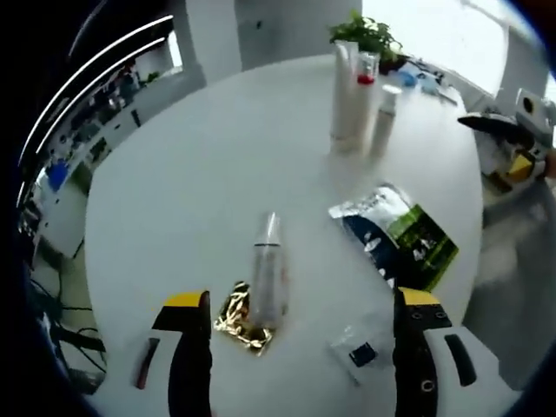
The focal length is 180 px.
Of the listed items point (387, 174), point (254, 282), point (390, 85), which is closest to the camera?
point (254, 282)

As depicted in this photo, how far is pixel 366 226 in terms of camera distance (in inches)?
8.40

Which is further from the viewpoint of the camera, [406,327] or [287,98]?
[287,98]

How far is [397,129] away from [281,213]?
33.7 cm

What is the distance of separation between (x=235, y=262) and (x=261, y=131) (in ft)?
0.899

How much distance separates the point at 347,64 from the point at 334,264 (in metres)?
0.246

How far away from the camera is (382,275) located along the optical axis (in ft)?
0.586

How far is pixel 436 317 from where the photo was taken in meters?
0.065

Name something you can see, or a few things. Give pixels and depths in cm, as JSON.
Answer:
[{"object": "toppled bottle", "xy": [268, 271], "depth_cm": 16.4}, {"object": "gold sachet", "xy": [236, 314], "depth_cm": 16.6}]

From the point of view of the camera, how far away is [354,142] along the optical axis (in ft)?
0.974

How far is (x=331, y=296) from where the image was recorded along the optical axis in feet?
0.570

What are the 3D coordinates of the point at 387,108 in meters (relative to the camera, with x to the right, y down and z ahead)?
(0.136, -0.159, 0.221)

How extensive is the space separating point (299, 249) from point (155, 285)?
203 millimetres

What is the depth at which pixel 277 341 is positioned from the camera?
0.492 feet

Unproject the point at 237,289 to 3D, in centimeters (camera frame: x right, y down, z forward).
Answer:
(-6.5, 8.3, 18.2)

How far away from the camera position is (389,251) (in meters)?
0.193

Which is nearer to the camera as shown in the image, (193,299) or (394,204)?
(193,299)

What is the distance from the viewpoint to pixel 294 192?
253 mm
